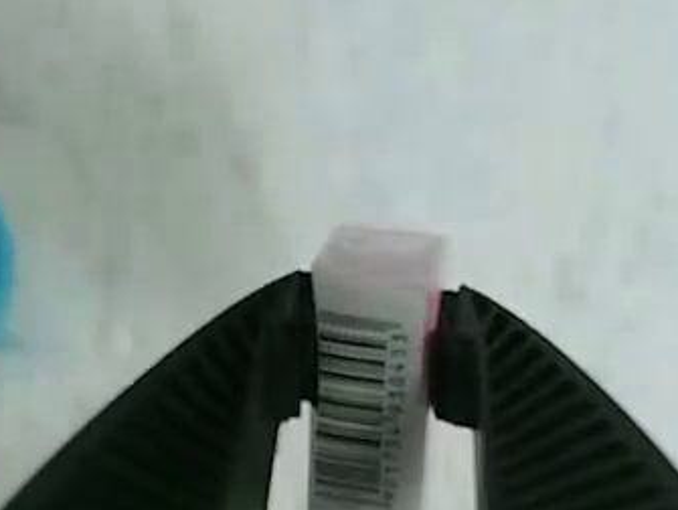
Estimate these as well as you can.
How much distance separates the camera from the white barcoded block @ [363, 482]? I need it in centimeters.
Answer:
~13.7 centimeters
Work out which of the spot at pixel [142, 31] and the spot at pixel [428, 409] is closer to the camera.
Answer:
the spot at pixel [428, 409]
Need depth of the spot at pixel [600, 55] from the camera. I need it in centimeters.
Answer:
~21.7 centimeters
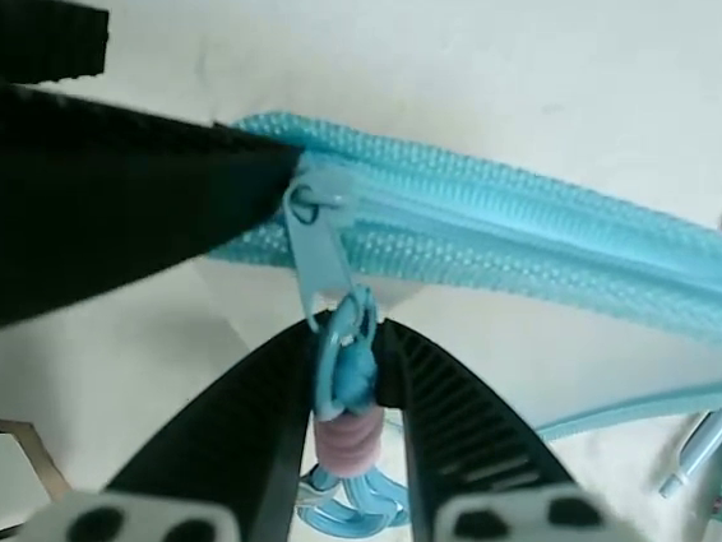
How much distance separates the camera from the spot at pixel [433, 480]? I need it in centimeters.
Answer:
~8.9 centimeters
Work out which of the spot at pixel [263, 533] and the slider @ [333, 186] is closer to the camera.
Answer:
the spot at pixel [263, 533]
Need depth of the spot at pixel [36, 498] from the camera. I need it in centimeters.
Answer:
~25.7 centimeters
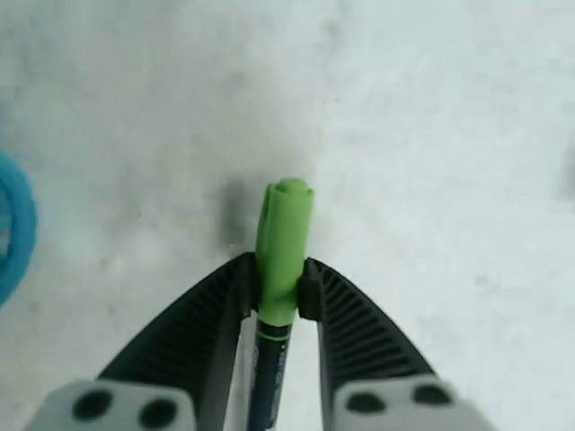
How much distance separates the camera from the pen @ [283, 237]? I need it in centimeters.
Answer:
~11.6 centimeters
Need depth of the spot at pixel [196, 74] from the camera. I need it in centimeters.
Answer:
~11.5 centimeters
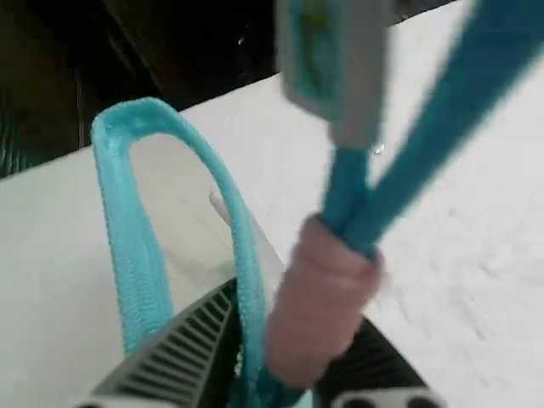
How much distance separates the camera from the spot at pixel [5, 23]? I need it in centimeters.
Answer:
~116.9 centimeters
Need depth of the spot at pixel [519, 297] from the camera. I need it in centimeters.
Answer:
~27.1 centimeters
